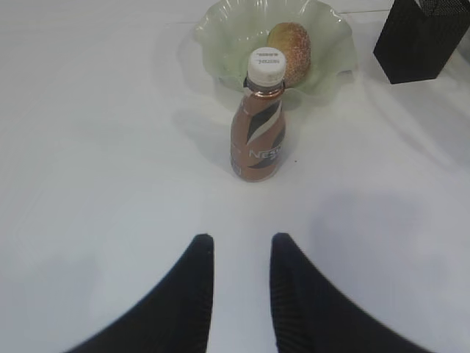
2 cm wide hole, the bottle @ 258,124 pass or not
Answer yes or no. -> No.
